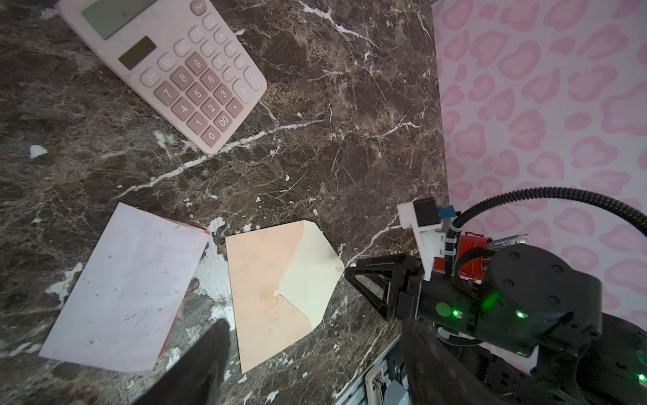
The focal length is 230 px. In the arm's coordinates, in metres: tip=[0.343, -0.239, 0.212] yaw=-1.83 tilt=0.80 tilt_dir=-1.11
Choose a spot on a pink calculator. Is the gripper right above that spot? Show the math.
Pink calculator: at (167, 44)
Where the gripper would land: (200, 255)
Offset right in the picture ≈ -0.038 m
Offset up in the picture ≈ 0.193 m
Picture right, in the arm's axes = (cos(yaw), sin(yaw)) = (cos(-1.83), sin(-1.83)) = (-0.256, -0.967)
Picture up, in the arm's axes = (-sin(yaw), cos(yaw)) = (0.967, -0.256)
Move = offset right × picture right + offset up × picture up = -0.038 × (-0.256, -0.967) + 0.193 × (0.967, -0.256) = (0.196, -0.013) m
Goal = tip + move = (0.343, -0.239) + (0.196, -0.013) = (0.539, -0.252) m
Distance to move = √(0.196² + (-0.013)²) = 0.196 m
Lined up (within 0.02 m)? 0.196 ≥ 0.02, so no
